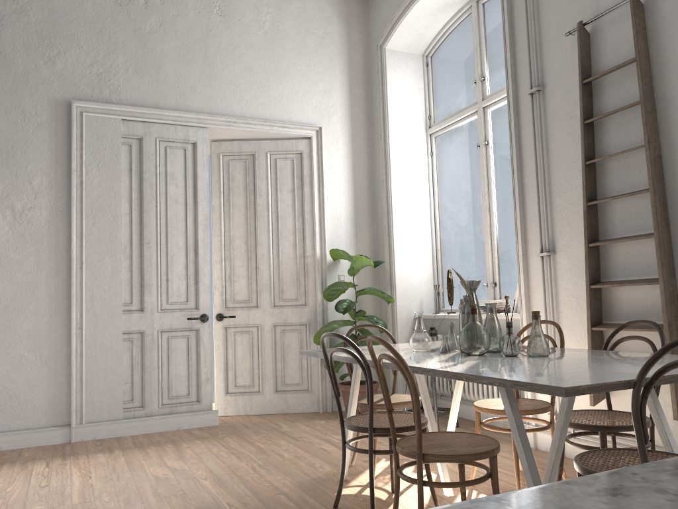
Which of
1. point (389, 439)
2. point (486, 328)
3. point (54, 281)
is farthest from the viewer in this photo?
point (54, 281)

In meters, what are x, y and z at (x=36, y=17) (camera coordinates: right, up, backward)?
(-2.63, 2.10, -5.11)

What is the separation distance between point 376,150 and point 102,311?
126 inches

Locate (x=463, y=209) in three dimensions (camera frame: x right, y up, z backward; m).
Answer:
(1.22, 0.50, -5.77)

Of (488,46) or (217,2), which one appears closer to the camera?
(488,46)

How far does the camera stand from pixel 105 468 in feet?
13.2

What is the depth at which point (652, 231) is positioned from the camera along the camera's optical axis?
334cm

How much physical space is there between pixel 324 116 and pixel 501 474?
4012 millimetres

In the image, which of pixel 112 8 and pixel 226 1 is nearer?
pixel 112 8

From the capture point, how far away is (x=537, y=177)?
4.11 m

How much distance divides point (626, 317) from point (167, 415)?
384 cm

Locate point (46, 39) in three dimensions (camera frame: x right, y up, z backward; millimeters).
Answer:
(-2557, 1919, -5124)

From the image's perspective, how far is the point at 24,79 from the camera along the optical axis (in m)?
5.03

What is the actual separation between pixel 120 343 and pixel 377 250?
2.73m

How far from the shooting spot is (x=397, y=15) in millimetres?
5878

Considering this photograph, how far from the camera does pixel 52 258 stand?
4.99 m

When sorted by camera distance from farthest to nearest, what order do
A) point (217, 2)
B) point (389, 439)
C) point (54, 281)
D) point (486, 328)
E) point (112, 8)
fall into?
1. point (217, 2)
2. point (112, 8)
3. point (54, 281)
4. point (389, 439)
5. point (486, 328)

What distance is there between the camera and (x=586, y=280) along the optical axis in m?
3.63

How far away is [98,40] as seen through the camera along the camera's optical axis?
5.31m

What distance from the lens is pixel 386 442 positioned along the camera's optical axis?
450 centimetres

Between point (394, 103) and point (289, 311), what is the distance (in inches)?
95.6

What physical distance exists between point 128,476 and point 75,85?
3.39 meters

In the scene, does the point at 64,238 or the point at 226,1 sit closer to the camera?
the point at 64,238
